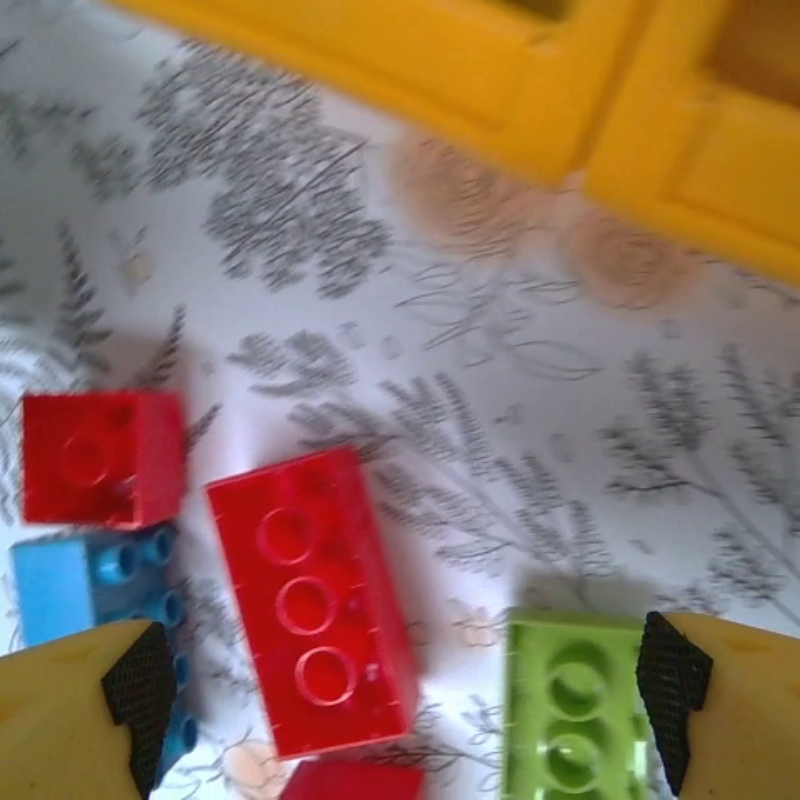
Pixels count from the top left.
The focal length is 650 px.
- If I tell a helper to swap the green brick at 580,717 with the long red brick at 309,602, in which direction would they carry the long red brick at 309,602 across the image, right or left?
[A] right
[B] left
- A
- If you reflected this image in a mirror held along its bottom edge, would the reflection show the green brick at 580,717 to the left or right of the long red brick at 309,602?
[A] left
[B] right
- B
